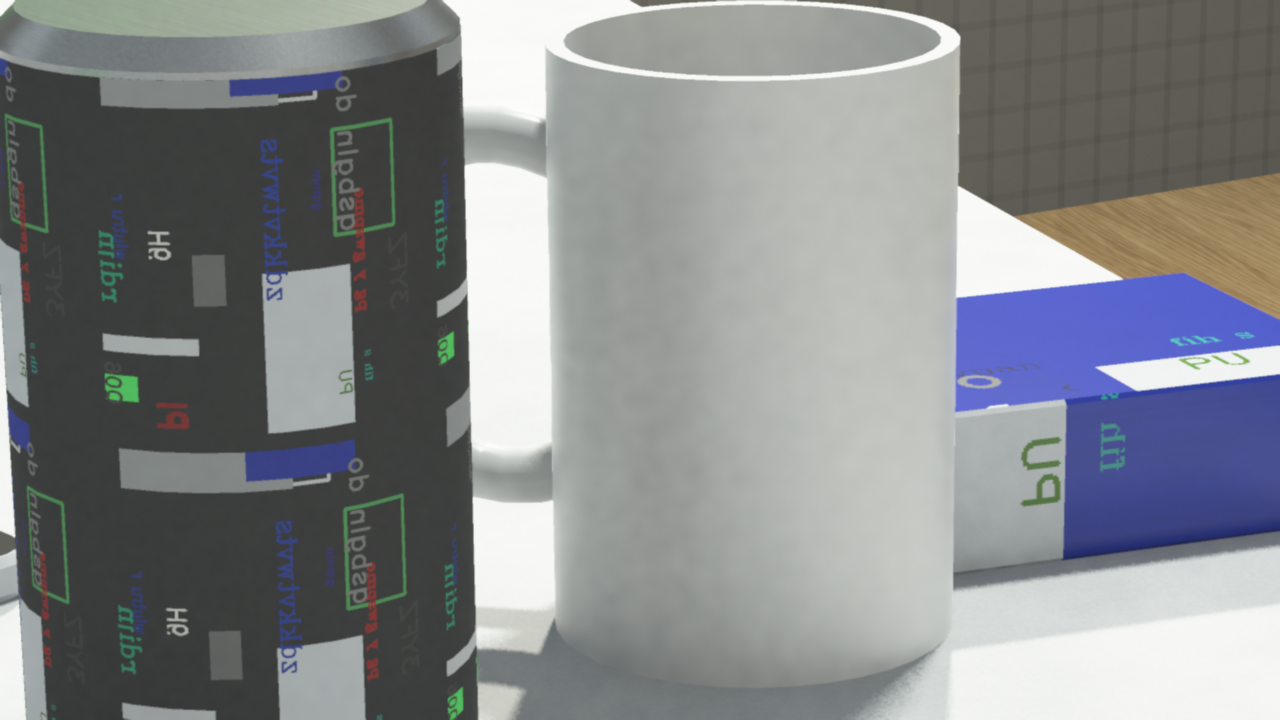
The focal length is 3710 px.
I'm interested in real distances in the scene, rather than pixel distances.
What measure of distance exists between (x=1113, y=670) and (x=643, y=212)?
10.8 cm

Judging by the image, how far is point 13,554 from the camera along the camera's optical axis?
2.099 ft

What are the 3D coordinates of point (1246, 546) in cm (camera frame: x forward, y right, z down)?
(66.1, 10.8, 3.3)

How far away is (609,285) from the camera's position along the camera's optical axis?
587 mm

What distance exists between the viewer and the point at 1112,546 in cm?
65.6

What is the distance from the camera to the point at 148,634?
50.9 cm

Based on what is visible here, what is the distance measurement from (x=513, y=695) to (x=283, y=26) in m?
0.142

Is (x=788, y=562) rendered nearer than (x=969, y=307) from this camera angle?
Yes

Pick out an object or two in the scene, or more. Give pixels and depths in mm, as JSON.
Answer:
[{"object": "box", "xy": [1112, 421], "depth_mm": 650}]

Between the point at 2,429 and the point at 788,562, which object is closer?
the point at 788,562

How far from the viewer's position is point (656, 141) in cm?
57.5

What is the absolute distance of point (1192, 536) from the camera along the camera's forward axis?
66.1cm

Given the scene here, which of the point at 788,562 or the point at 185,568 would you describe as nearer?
the point at 185,568

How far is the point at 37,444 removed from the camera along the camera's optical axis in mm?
513

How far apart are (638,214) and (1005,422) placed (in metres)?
0.095

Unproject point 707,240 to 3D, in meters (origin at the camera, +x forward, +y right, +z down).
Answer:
(0.577, 0.010, -0.019)

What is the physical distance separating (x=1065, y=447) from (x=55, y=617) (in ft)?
0.669

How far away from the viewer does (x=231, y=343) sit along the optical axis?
0.496 meters
